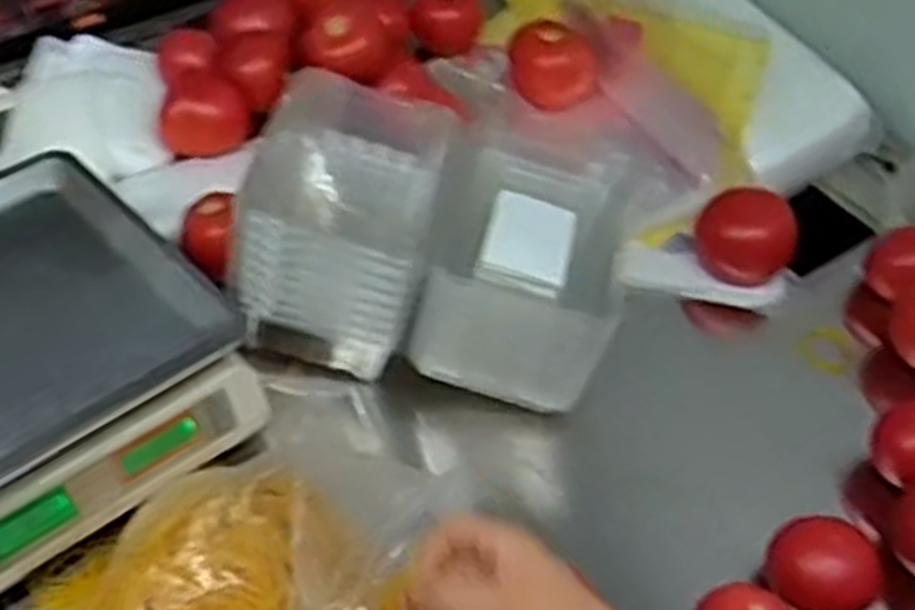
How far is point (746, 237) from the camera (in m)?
0.905
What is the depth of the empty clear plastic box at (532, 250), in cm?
85.8
